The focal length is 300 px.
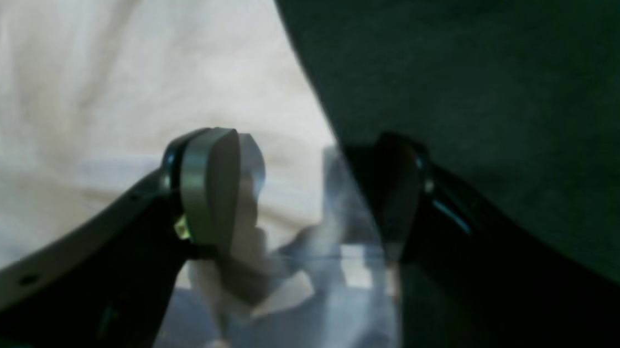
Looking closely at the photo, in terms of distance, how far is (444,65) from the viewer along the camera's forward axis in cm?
11.4

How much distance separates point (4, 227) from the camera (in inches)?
5.64

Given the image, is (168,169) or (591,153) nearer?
(168,169)

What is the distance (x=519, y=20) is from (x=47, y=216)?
215 mm

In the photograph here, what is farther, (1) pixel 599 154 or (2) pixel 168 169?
(1) pixel 599 154

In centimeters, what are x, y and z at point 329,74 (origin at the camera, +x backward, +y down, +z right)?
(-11.8, -3.8, 0.7)

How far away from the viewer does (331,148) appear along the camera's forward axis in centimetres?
12.2

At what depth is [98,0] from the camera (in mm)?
120

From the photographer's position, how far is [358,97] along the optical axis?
0.387 feet

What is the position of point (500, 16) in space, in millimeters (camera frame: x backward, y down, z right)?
(-110, -56, 68)

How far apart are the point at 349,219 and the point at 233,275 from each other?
0.058m

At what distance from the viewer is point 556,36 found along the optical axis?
109mm

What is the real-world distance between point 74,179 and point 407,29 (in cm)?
15.5

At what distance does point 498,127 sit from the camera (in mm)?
115

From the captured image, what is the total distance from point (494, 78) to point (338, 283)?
0.100 meters

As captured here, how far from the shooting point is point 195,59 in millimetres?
121

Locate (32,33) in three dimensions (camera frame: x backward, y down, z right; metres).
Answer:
(-0.126, -0.060, -0.119)

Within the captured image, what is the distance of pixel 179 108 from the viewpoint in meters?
0.125

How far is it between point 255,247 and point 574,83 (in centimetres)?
13.7

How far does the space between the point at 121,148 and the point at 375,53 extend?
0.113 meters
